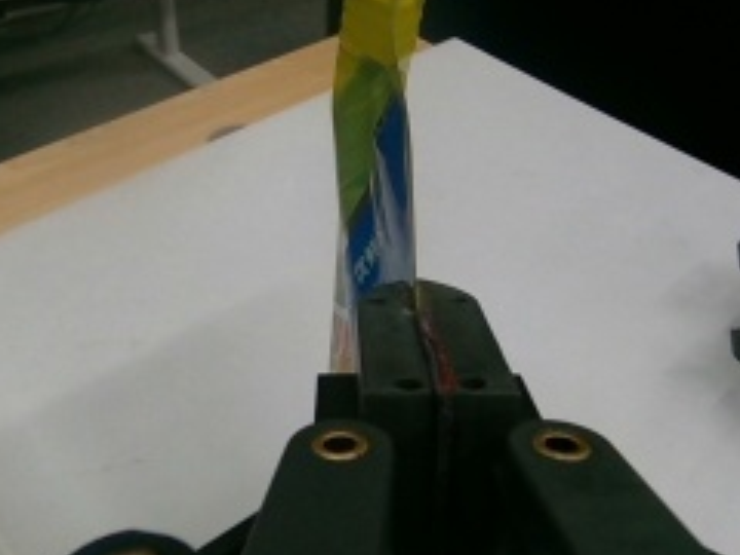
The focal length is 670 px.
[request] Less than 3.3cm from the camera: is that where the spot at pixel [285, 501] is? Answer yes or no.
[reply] no
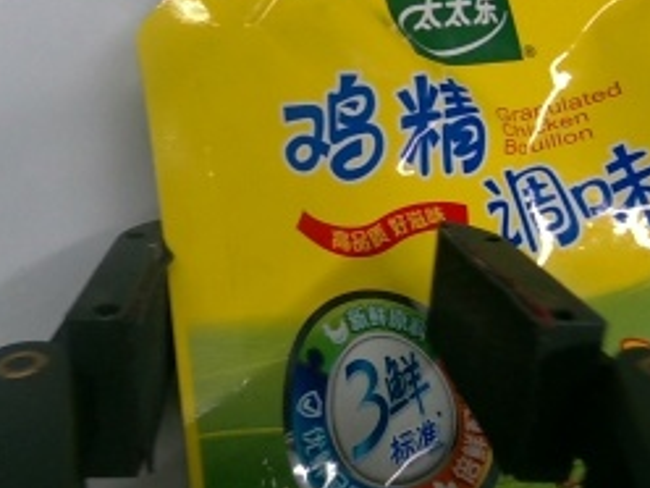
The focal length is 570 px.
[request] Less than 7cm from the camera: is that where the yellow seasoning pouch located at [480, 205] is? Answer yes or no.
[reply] no
